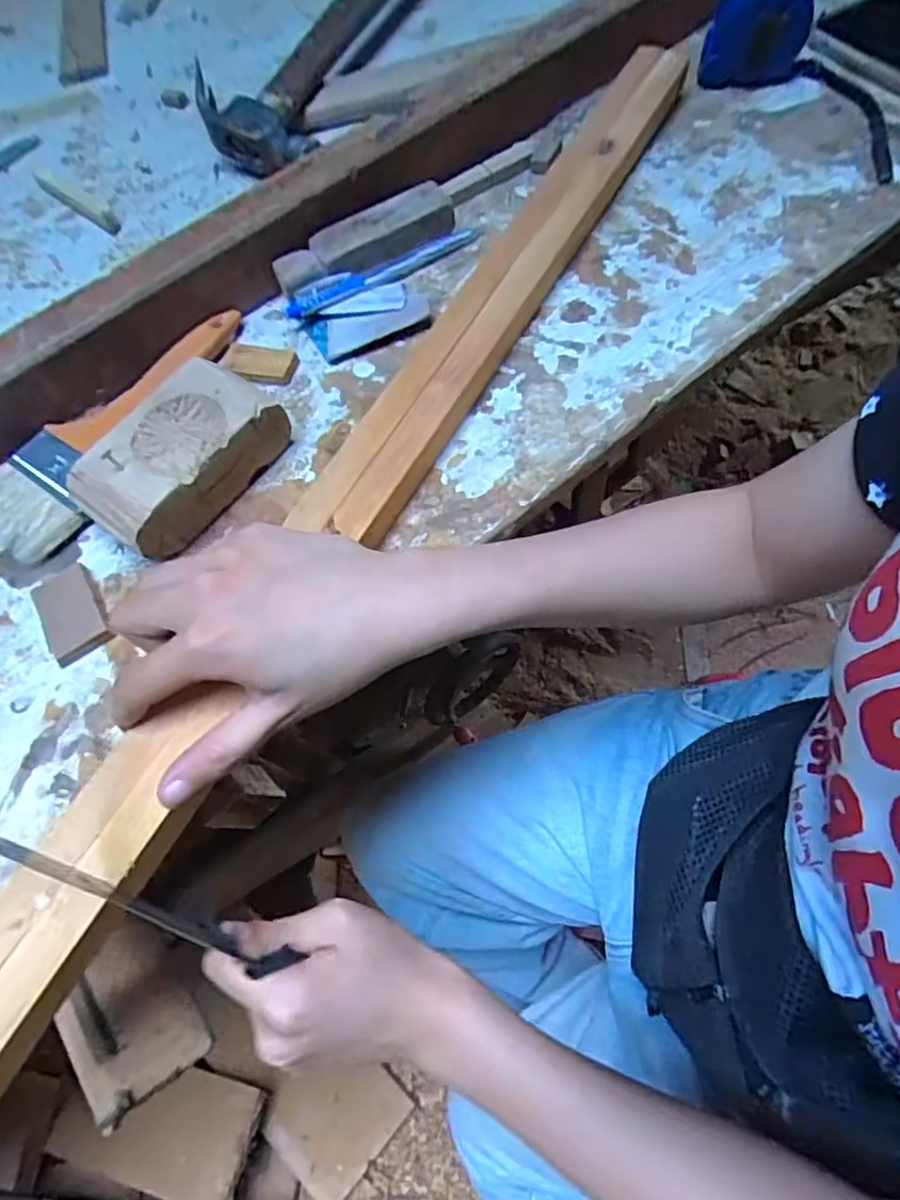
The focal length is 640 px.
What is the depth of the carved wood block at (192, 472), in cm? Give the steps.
Opposite edges: (105, 530), (254, 384)
Real size parallel to the image plane ≈ 10.9 cm
Apparent size = √((254 − 105)² + (530 − 384)²) = 209 px
Depth = focal length × real size / apparent size = 640 × 10.9 / 209 = 33.4 cm
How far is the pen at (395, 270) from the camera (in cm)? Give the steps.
Opposite edges: (285, 312), (477, 229)
Real size parallel to the image plane ≈ 13.0 cm
Apparent size = √((477 − 285)² + (312 − 229)²) = 209 px
Depth = focal length × real size / apparent size = 640 × 13.0 / 209 = 39.8 cm
